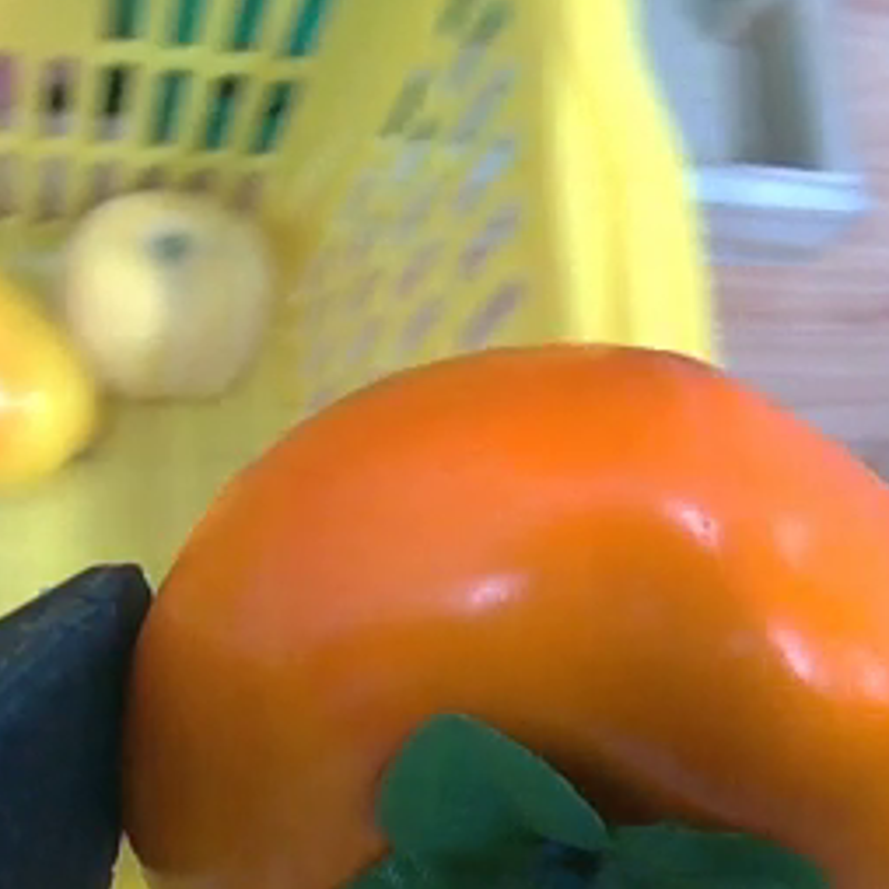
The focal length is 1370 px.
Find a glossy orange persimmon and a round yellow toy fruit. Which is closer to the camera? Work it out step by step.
Glossy orange persimmon: at (579, 547), depth ≈ 11.2 cm
Round yellow toy fruit: at (166, 278), depth ≈ 40.3 cm
Compare the depths: 11.2 < 40.3
Closer to the camera: glossy orange persimmon
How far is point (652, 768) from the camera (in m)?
0.112
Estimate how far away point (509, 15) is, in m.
0.281
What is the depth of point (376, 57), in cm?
35.2
